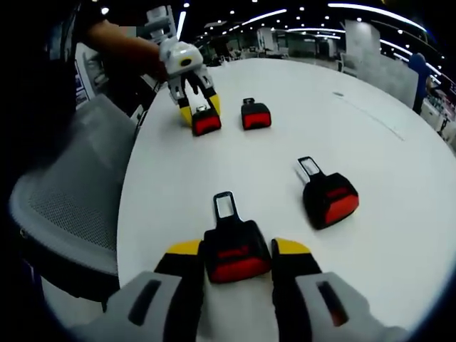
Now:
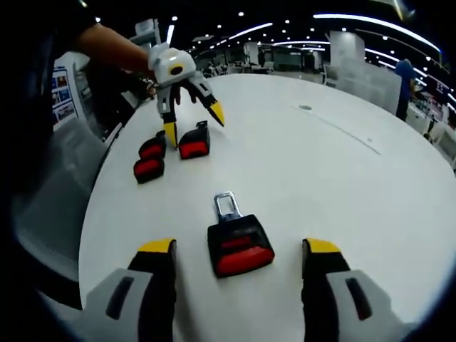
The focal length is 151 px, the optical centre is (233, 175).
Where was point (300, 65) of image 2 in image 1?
[314, 52]
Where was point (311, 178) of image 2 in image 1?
[359, 151]
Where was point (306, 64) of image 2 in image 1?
[321, 51]
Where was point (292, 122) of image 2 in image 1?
[331, 105]
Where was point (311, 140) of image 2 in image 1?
[351, 122]
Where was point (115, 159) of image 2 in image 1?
[152, 134]
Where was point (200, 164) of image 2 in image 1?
[264, 134]
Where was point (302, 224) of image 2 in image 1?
[363, 184]
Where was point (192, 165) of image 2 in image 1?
[255, 135]
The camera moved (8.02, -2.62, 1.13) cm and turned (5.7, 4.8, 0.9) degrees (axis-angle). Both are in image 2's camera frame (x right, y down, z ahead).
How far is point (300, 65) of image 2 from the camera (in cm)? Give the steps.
Match in image 1: (314, 52)
Lens distortion: too large to triangulate
Depth by eye ~ 424.3 cm
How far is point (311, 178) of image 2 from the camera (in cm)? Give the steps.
Match in image 1: (359, 151)
Lens distortion: too large to triangulate
Depth by eye ~ 18.0 cm
